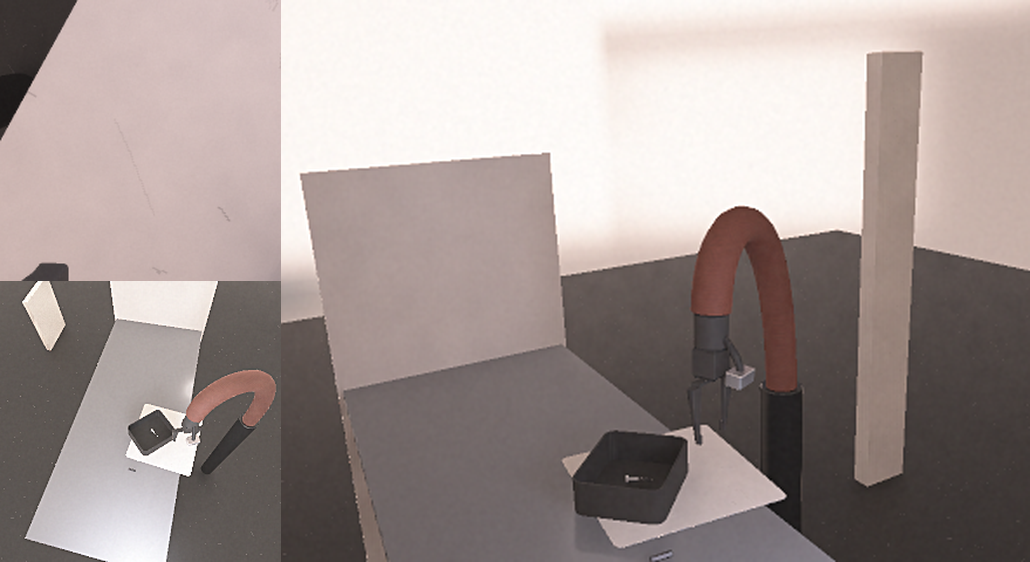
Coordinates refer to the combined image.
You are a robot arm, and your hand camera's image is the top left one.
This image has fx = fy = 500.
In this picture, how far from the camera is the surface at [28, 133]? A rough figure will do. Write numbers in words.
one hundred eighty-one millimetres
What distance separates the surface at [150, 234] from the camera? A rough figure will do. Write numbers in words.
one hundred eighty-three millimetres
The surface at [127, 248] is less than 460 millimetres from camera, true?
yes
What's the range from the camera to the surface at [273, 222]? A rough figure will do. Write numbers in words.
one hundred seventy-eight millimetres
